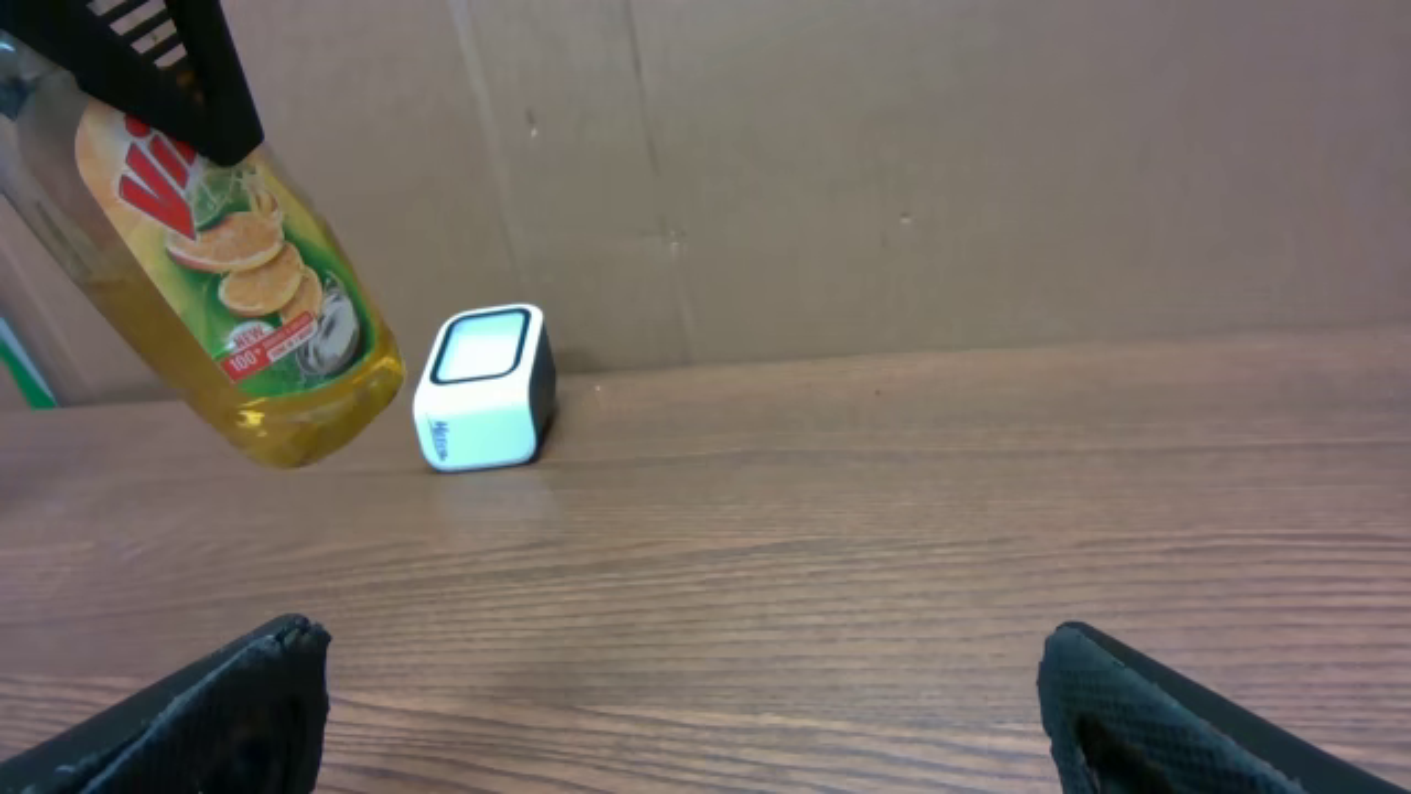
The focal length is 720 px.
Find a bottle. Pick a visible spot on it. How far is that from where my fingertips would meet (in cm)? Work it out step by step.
Where the fingertips would meet: at (697, 656), depth ≈ 9.5 cm
Bottle: at (188, 239), depth ≈ 18.4 cm
Forward = object depth - fingertip depth = 18.4 - 9.5 = 8.9 cm
Right of the fingertips ≈ -13.2 cm
Down from the fingertips ≈ -7.5 cm
Total distance = √(forward² + right² + down²) = √(8.9² + (-13.2)² + (-7.5)²) = 17.6 cm
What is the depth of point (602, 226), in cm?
62.1
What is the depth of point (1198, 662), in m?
0.30
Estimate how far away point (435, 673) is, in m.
0.36
